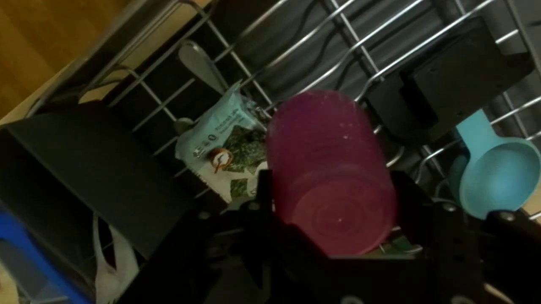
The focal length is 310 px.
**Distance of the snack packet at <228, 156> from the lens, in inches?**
Roughly 10.0 in.

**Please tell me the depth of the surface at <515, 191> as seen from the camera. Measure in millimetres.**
Estimated at 263 mm.

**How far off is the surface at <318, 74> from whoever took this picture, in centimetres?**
Looks like 27.6 cm.

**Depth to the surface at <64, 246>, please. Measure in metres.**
Looks like 0.228 m.

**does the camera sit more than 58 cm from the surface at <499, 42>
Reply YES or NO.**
NO

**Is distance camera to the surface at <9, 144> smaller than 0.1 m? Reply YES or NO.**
NO

